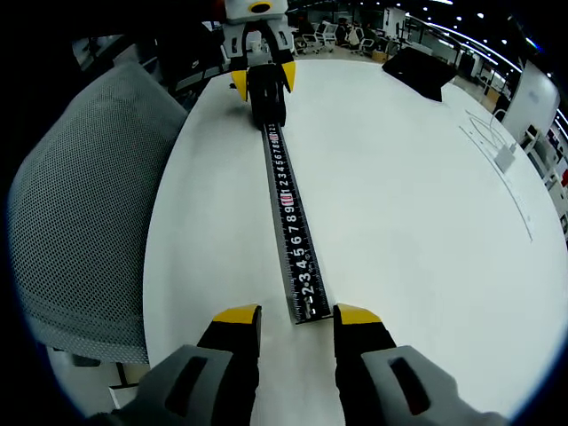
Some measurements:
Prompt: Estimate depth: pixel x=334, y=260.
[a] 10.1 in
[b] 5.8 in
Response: [b]

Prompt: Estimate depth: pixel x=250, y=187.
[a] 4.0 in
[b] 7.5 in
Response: [b]

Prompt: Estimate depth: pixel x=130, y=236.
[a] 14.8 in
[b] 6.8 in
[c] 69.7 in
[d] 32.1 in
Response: [b]

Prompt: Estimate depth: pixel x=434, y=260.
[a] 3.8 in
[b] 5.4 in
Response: [b]

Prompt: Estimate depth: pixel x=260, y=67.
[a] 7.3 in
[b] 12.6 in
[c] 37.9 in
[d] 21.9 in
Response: [a]

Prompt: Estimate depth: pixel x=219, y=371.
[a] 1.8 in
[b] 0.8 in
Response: [a]

